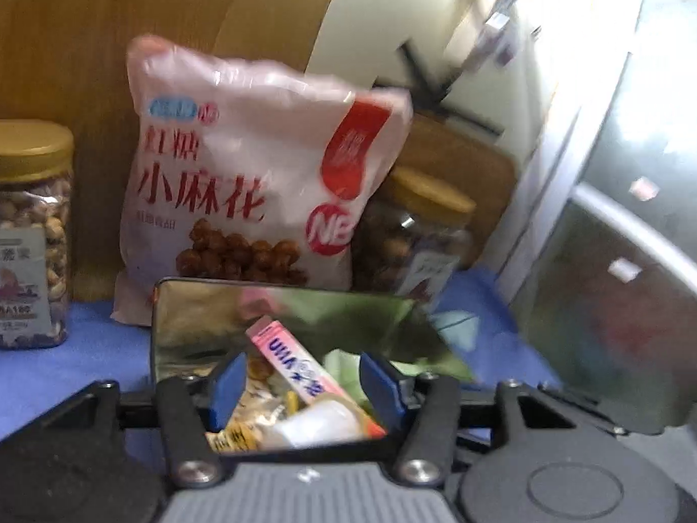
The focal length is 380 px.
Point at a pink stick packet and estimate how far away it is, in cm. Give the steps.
Position in the image: (294, 363)
Edge pixels: (300, 397), (327, 371)
Apparent span = √((327 − 300)² + (397 − 371)²) = 37 px
Real span ≈ 2.4 cm
Depth = focal length × real span ÷ apparent span = 380 × 2.4 ÷ 37 = 24.6 cm
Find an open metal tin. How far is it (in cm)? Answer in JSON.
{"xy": [177, 328], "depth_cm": 25.1}
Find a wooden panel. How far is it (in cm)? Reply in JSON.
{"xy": [106, 48], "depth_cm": 22.5}
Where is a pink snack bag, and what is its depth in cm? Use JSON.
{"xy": [258, 175], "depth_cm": 27.1}
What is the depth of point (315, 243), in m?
0.30
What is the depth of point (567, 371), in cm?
46.7
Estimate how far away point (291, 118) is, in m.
0.27
